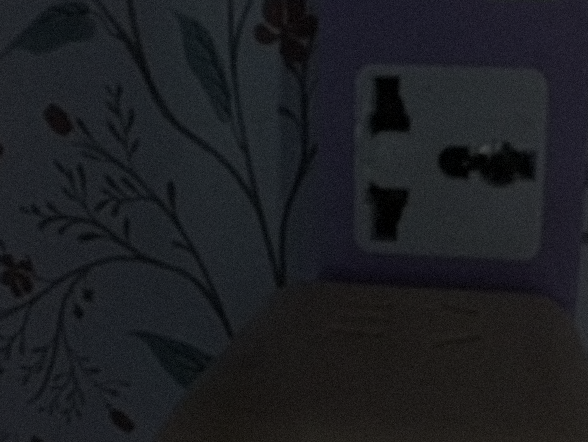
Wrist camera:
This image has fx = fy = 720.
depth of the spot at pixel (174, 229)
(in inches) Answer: 7.0 inches.
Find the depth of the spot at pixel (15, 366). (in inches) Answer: 8.0 inches.
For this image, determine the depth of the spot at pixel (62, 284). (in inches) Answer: 7.5 inches.
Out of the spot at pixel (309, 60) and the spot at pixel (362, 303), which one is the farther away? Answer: The spot at pixel (309, 60).
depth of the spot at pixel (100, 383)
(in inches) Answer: 7.6 inches.
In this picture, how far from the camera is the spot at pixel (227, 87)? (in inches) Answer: 6.5 inches.
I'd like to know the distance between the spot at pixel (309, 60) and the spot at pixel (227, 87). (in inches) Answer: 0.8 inches.
